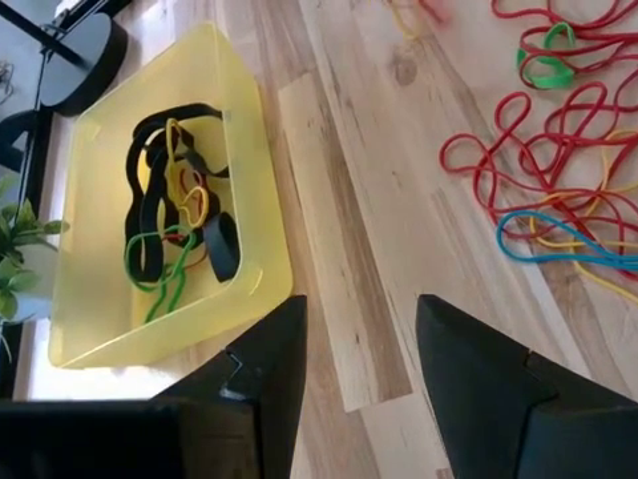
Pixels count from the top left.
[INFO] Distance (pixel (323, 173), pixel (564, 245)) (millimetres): 173
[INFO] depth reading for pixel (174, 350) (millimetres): 337
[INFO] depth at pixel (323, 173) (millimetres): 328
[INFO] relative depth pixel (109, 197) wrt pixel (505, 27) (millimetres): 137
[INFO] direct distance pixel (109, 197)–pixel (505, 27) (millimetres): 374
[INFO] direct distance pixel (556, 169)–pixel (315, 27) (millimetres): 260
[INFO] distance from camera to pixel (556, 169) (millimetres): 237
